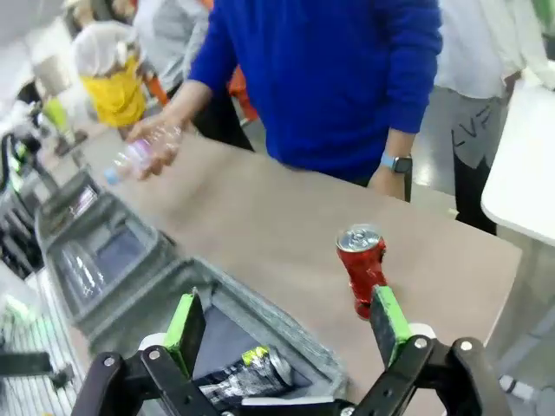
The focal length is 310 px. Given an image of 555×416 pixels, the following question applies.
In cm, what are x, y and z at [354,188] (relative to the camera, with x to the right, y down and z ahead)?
(14.2, -4.8, 57.5)

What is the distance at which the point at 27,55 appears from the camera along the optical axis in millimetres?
3491

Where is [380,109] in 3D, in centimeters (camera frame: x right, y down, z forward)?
(19.0, -19.4, 54.4)

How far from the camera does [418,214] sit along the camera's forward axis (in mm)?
484

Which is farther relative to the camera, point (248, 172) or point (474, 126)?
point (474, 126)

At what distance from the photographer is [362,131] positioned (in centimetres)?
57.5

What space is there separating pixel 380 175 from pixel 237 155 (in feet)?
1.266

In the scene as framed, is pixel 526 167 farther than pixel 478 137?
No

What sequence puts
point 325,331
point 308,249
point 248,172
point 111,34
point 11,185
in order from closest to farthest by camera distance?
1. point 325,331
2. point 308,249
3. point 248,172
4. point 11,185
5. point 111,34

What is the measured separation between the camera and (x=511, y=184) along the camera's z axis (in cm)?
48.4

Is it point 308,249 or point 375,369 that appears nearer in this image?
point 375,369

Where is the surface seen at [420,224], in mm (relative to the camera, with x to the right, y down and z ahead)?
(227, 17, 468)

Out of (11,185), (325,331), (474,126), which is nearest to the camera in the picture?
(325,331)

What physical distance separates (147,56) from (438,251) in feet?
4.430

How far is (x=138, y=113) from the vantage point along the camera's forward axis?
230.1 cm

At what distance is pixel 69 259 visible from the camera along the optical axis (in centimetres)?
55.0

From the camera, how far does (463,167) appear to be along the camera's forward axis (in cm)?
110.0

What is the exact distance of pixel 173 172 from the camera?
2.701ft

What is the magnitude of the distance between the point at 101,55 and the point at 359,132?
2.196 meters

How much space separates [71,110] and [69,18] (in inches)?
66.02

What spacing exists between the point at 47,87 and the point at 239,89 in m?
4.890

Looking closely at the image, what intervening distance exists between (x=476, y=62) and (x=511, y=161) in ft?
1.665

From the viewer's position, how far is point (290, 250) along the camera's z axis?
19.90 inches
